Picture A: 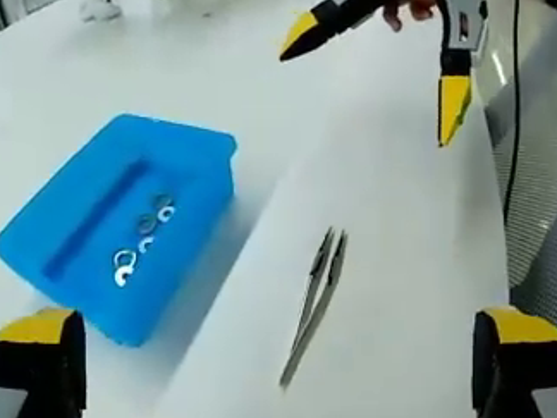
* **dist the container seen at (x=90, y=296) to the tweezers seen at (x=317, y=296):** 158mm
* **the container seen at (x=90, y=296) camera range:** 229mm
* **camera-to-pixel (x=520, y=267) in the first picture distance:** 278mm
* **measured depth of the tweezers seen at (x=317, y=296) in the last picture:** 235mm
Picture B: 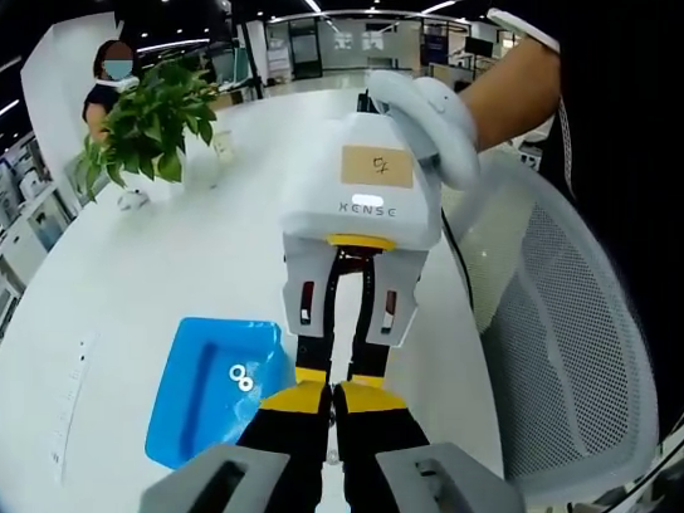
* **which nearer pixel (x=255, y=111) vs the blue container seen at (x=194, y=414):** the blue container seen at (x=194, y=414)
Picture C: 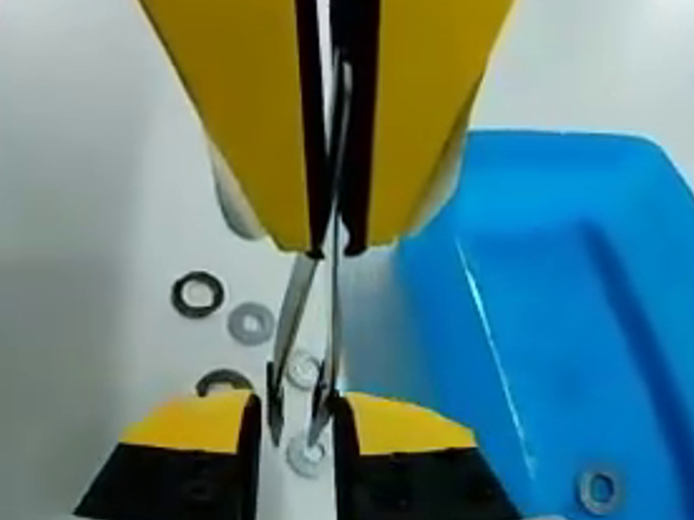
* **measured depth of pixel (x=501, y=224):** 218mm
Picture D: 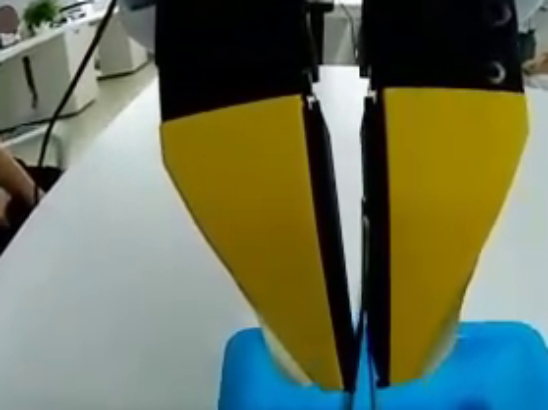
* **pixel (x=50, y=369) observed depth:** 198mm
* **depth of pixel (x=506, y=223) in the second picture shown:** 325mm
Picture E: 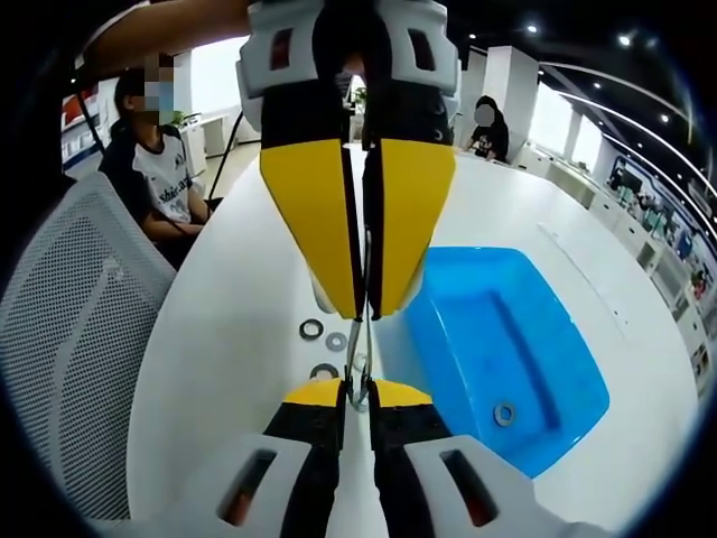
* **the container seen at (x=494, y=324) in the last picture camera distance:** 185mm
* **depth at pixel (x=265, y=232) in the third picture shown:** 62mm
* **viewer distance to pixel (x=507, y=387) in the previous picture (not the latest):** 138mm
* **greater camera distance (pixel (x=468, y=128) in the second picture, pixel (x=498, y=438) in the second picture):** pixel (x=498, y=438) in the second picture
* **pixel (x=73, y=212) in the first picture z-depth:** 262mm
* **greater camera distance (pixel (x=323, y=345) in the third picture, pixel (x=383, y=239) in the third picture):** pixel (x=323, y=345) in the third picture
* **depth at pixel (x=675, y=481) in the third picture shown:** 165mm
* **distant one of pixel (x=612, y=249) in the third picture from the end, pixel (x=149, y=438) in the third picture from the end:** pixel (x=612, y=249) in the third picture from the end
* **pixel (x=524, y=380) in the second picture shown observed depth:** 224mm
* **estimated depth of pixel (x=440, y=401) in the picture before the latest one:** 157mm
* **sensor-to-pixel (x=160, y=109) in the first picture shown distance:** 390mm
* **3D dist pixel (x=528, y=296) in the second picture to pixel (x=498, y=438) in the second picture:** 175mm
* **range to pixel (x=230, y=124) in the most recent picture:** 3098mm
